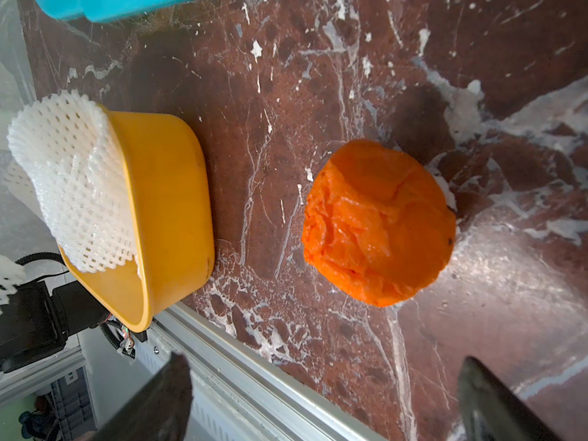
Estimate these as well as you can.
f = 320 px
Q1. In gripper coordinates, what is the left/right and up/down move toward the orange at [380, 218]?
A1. 19 mm right; 30 mm up

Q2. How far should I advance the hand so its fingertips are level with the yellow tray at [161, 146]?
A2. approx. 151 mm

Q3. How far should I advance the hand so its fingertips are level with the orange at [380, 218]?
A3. approx. 31 mm

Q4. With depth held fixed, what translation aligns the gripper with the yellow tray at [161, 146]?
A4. 114 mm left; 9 mm up

